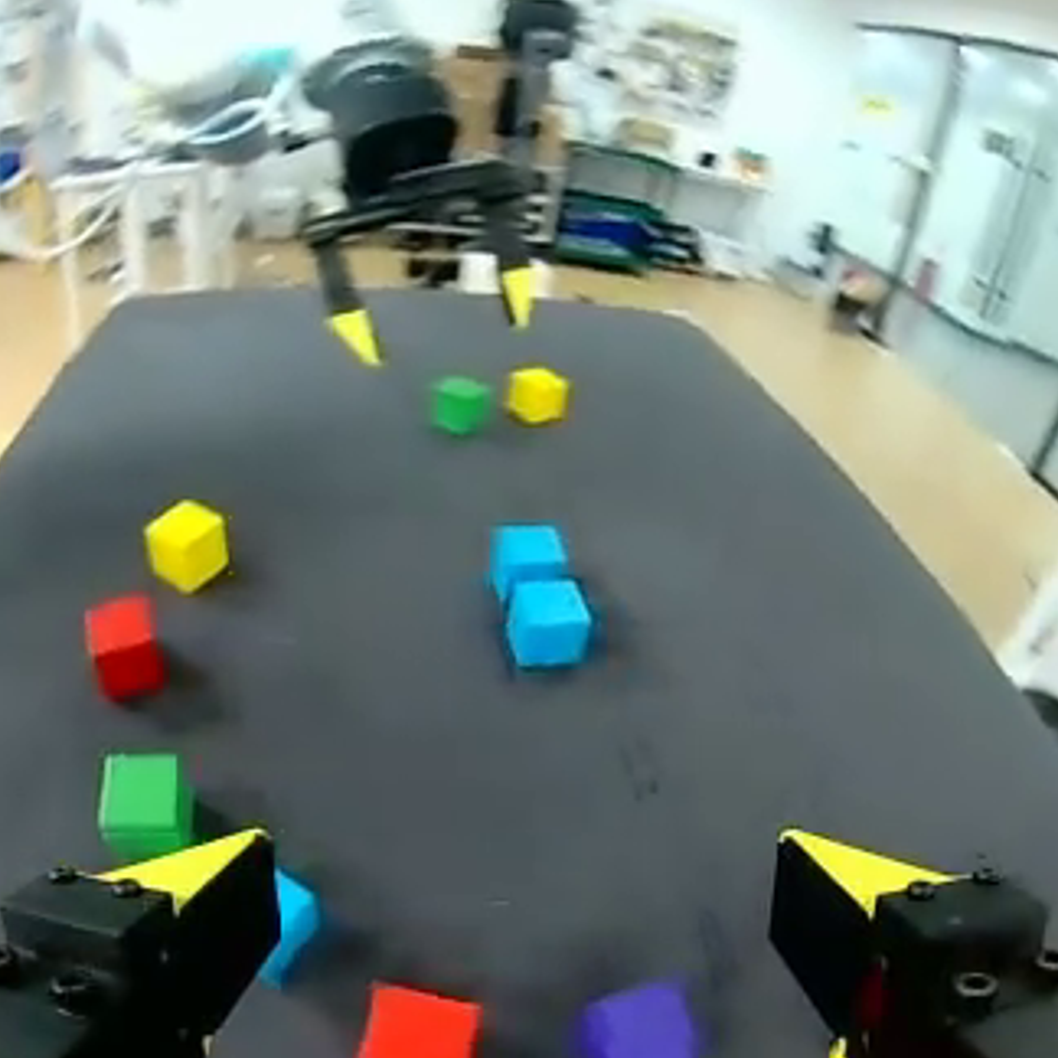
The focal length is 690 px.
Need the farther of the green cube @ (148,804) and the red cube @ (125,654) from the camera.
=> the red cube
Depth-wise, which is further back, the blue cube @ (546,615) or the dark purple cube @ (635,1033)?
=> the blue cube
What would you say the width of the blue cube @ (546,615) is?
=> 3.9 cm
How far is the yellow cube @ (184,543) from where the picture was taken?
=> 30.6 cm
